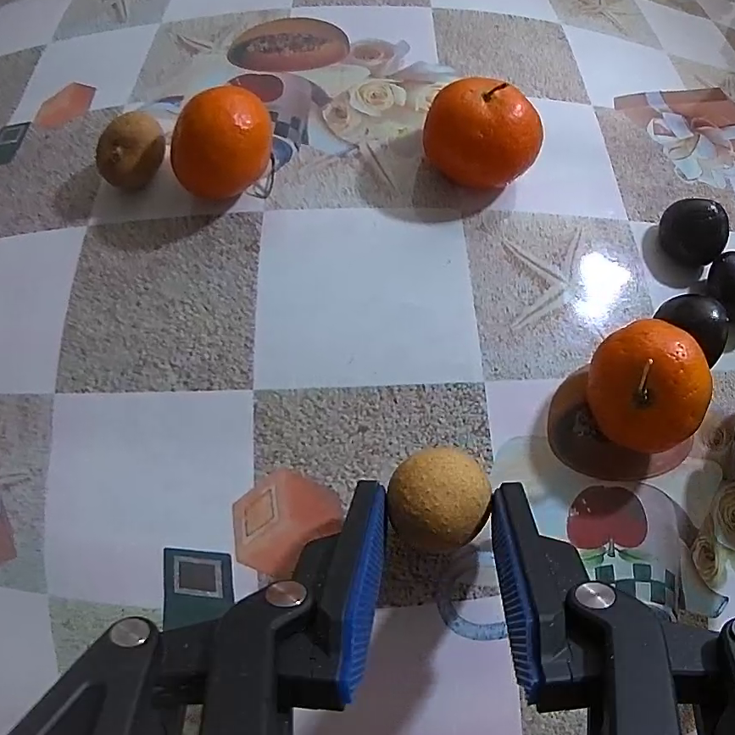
the small tan round fruit located at column 440, row 487 width (real)	24 millimetres
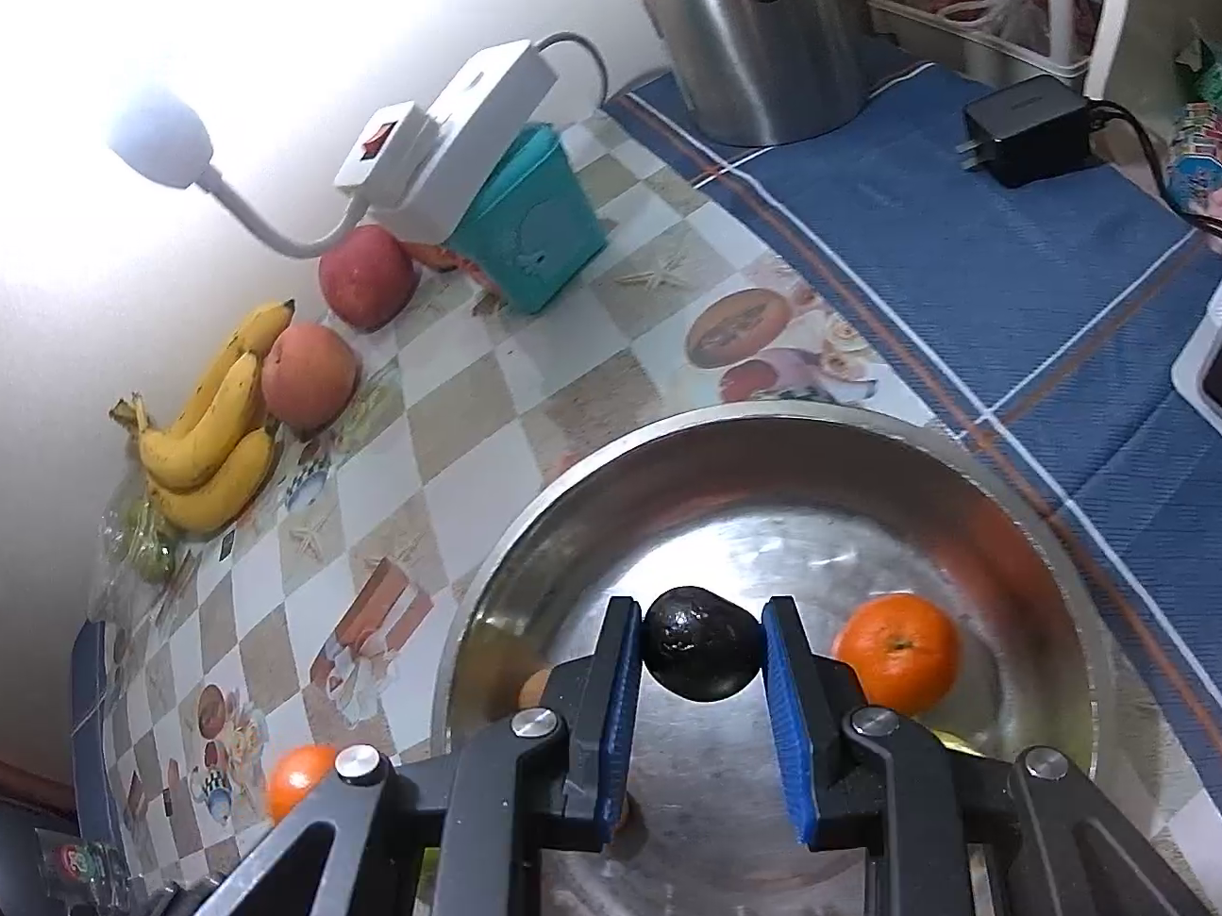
the dark round fruit width (real)	26 millimetres
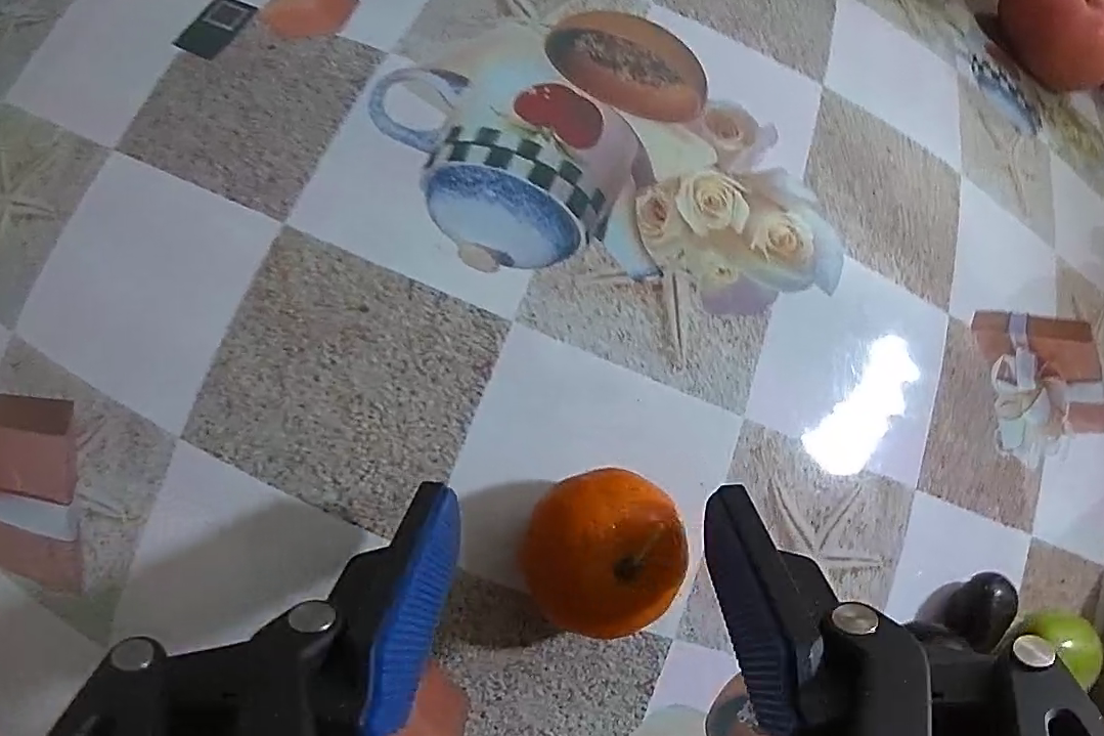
the orange located at column 607, row 551 width (real)	35 millimetres
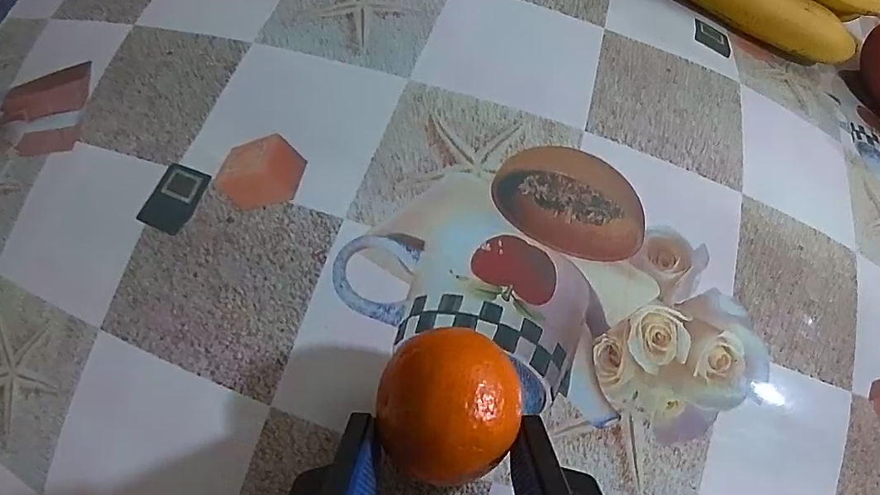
the small orange located at column 451, row 396 width (real)	31 millimetres
